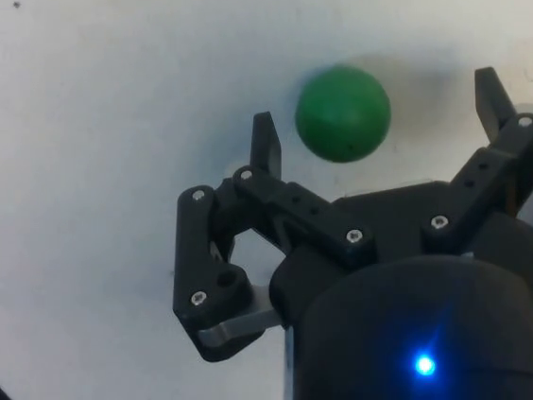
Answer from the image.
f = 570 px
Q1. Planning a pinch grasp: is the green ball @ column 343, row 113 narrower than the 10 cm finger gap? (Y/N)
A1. Y

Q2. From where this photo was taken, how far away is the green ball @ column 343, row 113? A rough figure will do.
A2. About 24 cm

